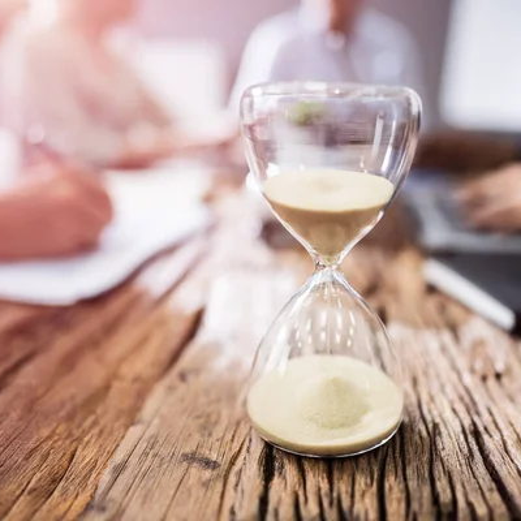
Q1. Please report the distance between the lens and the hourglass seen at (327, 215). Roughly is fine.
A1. ~36 cm

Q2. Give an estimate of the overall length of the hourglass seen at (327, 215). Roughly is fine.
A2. ~15 cm

